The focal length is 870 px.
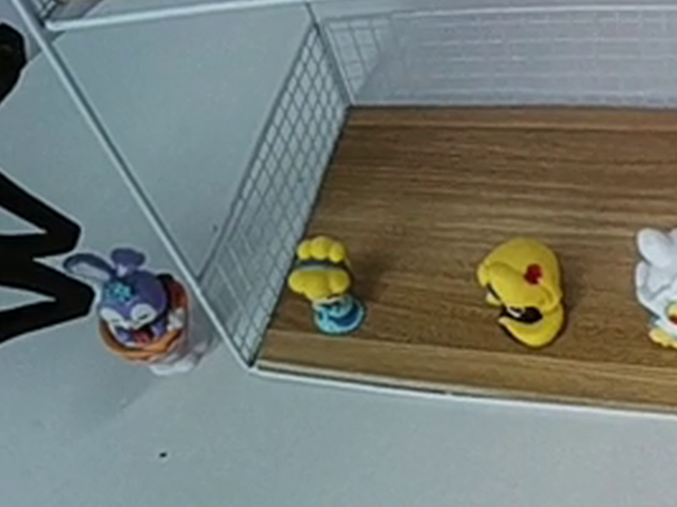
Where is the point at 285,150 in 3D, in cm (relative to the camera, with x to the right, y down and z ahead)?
(-3.5, -6.7, 56.9)

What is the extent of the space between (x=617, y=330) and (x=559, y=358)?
0.104 ft

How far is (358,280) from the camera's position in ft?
1.551

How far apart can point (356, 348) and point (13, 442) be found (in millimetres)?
212

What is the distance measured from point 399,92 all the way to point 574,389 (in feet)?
0.805

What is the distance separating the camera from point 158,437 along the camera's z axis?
0.459 m

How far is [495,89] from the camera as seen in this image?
0.542 meters

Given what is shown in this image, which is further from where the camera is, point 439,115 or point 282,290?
point 439,115

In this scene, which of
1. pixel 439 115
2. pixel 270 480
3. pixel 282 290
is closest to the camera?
pixel 270 480

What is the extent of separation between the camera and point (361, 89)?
58.4cm

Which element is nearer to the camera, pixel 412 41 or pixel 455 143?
pixel 455 143

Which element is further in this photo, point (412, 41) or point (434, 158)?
point (412, 41)

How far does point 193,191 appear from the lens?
1.873 ft

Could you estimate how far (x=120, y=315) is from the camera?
1.430ft

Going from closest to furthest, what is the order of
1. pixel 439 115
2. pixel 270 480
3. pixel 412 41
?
1. pixel 270 480
2. pixel 439 115
3. pixel 412 41

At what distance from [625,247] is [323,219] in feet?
0.567

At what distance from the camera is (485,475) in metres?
0.398

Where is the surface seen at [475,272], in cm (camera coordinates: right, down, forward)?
(7.2, 1.0, 45.4)

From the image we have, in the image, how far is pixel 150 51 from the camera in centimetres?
68.8

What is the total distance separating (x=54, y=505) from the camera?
0.448 m

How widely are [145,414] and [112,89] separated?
0.308m

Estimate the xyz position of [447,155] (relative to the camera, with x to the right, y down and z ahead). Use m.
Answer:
(0.065, -0.057, 0.510)

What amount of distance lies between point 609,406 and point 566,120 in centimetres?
18.2
